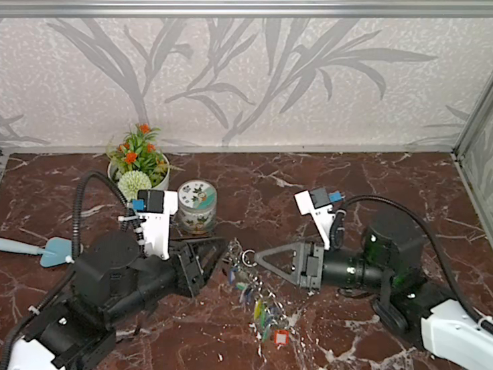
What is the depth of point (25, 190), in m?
1.164
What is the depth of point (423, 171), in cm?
121.2
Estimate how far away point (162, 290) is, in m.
0.637
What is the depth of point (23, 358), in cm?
51.8
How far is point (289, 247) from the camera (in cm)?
71.8
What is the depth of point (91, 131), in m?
1.247
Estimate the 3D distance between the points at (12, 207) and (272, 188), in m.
0.606
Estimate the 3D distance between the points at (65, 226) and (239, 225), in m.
0.387
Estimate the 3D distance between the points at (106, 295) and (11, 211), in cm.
66.0
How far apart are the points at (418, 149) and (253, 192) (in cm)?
46.8
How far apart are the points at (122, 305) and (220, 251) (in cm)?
16.6
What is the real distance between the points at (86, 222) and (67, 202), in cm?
7.9
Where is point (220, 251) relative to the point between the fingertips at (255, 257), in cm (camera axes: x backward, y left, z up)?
4.4, 5.4, 1.4
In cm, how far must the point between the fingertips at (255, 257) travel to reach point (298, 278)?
7.4
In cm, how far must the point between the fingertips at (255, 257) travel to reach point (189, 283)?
14.8
